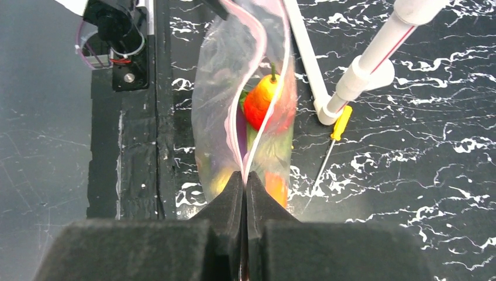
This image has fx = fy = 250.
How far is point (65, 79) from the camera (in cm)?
49.7
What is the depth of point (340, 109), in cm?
39.6
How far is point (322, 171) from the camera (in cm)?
43.8
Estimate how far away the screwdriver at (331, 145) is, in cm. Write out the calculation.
Real size ≈ 16.2 cm
Edge pixels: (313, 188), (349, 105)
Size in pixels = √((349 − 313)² + (188 − 105)²) = 90 px
Distance from the camera = focal length × real size ÷ size in pixels = 250 × 16.2 ÷ 90 = 45.0 cm
